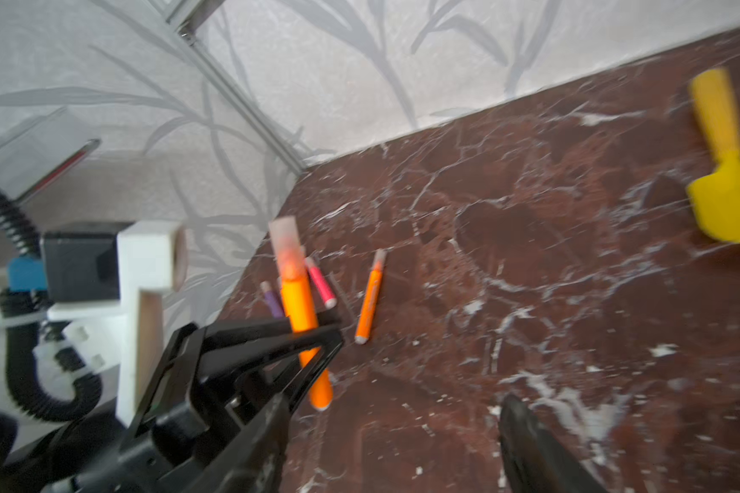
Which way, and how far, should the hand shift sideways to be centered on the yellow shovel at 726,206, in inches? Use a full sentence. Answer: To line the gripper up with the yellow shovel at 726,206, it needs to move 11.5 in to the right.
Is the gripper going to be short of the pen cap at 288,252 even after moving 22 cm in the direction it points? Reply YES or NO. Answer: NO
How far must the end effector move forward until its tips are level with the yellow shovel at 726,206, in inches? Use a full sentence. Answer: The along-axis distance from the fingertips to the yellow shovel at 726,206 works out to 6.7 in.
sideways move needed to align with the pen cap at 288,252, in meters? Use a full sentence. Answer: Laterally, the pen cap at 288,252 lies away from the gripper tips by 0.059 m to the left.
